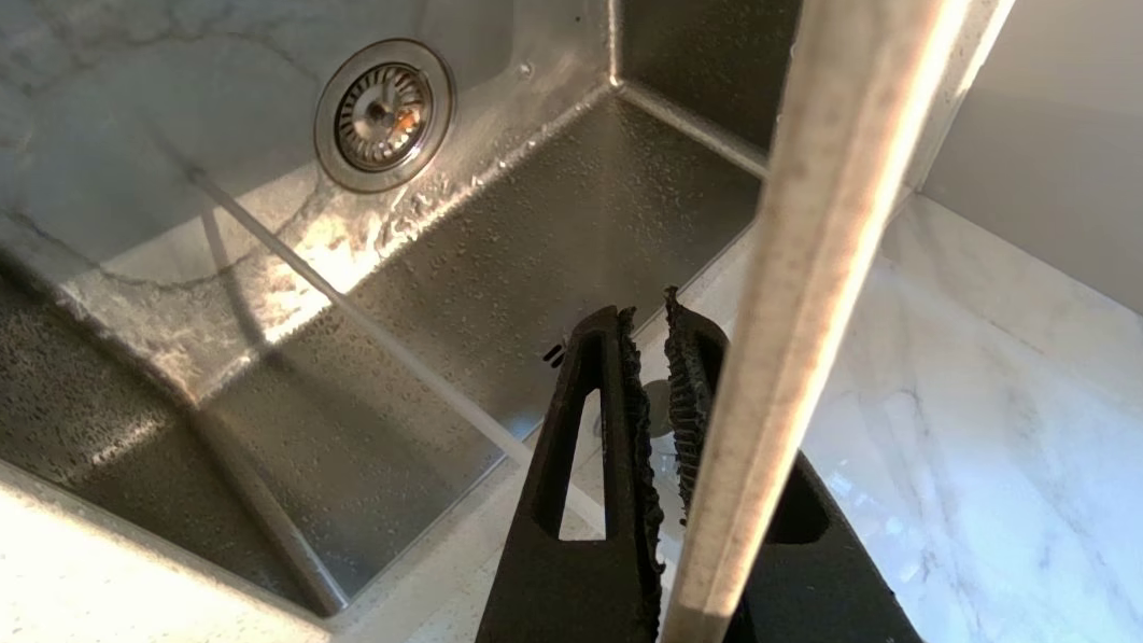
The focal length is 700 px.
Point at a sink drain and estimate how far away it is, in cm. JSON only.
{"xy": [383, 115], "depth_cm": 50.4}
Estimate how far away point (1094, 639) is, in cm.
50.6
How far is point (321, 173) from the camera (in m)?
0.492
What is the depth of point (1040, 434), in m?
0.592
